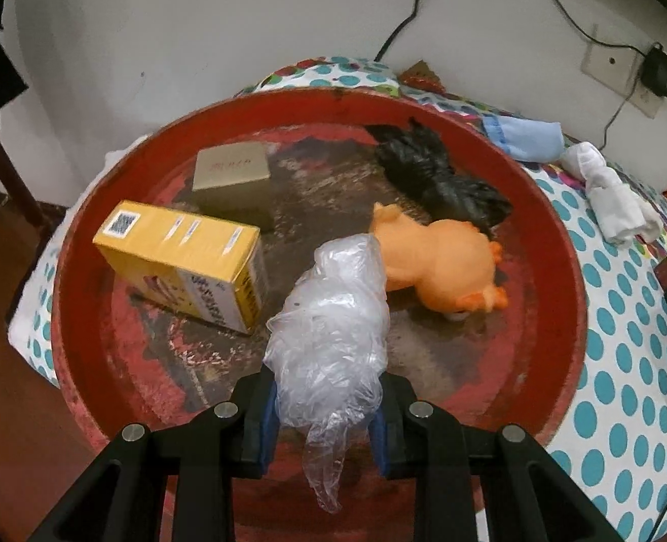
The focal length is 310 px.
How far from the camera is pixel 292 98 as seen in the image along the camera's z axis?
0.849 feet

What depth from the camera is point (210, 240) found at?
12.6 centimetres

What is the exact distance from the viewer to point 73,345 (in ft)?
0.36

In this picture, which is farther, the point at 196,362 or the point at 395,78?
the point at 395,78

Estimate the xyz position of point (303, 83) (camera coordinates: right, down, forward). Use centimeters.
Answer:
(-3.1, -20.8, 30.2)

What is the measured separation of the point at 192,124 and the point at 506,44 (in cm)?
40.5

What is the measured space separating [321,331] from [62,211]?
1.41 metres

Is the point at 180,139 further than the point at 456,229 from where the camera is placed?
Yes

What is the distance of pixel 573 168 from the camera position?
0.27 meters

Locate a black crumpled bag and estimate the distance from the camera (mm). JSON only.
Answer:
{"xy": [442, 181], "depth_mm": 188}

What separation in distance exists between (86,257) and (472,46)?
482 mm

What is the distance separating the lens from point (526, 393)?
13.3 cm

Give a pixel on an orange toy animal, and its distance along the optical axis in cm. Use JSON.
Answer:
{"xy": [442, 267], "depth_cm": 14.1}

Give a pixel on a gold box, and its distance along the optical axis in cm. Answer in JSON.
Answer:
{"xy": [234, 178], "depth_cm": 16.2}

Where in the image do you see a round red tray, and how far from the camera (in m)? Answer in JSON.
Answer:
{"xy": [93, 211], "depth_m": 0.161}

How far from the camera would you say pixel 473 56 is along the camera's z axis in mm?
324

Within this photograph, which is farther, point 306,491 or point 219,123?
point 219,123

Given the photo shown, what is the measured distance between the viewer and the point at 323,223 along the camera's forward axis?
20.5 cm

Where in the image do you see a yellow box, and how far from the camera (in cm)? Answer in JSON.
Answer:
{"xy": [184, 262], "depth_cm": 11.8}

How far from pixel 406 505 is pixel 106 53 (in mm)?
794

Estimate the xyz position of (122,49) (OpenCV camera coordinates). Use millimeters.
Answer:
(-407, -435, 389)

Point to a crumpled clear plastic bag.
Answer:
(333,333)

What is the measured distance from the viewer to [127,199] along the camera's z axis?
195 mm
